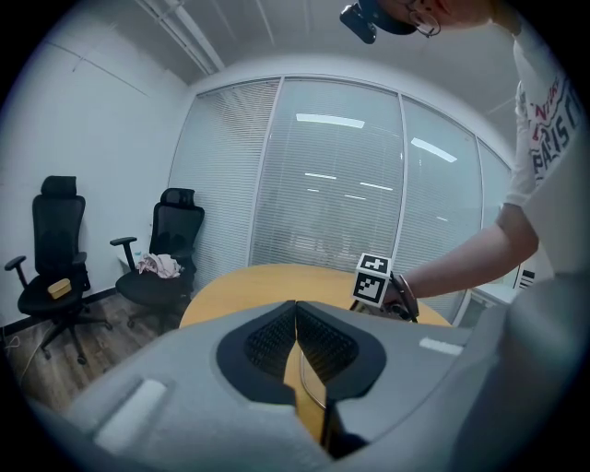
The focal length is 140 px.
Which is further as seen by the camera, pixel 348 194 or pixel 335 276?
pixel 348 194

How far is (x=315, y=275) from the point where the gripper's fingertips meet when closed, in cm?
71.7

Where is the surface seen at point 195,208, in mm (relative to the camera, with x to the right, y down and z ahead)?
(-874, -220, 1062)

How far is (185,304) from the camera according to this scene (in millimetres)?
954

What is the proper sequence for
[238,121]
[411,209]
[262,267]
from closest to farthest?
[262,267] → [411,209] → [238,121]

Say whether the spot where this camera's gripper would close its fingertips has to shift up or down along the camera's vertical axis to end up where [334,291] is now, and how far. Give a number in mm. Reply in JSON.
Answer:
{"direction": "down", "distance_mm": 215}

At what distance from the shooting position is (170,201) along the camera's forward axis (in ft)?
3.241

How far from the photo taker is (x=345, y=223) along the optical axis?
982 mm

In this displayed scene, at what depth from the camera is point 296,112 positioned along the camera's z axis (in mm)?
962

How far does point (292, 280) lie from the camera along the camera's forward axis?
668 mm

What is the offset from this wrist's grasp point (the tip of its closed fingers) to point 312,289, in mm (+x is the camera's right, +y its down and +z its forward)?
(67, 198, 494)

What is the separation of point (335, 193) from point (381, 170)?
417 millimetres

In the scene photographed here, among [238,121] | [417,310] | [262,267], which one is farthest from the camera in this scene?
[238,121]

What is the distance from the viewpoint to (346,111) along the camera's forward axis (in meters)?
0.906

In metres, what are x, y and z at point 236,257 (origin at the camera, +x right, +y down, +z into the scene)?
(-0.501, 0.204, 1.122)

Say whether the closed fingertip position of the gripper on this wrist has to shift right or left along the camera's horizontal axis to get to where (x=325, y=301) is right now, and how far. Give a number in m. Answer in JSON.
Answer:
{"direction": "right", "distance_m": 0.109}

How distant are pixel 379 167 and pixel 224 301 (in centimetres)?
124.6

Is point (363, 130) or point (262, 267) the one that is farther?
point (363, 130)

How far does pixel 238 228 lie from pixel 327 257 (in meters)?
0.752

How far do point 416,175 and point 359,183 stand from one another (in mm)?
518

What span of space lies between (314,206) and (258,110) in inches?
41.00

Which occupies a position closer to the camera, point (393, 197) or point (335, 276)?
point (335, 276)

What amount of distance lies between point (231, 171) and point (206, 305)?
1078 mm

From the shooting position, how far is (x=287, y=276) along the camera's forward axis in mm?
713

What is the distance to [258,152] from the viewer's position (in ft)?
3.382

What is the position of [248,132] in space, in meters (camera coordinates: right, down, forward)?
(-0.412, -0.891, 1.028)

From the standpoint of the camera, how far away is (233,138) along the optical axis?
104.8 centimetres
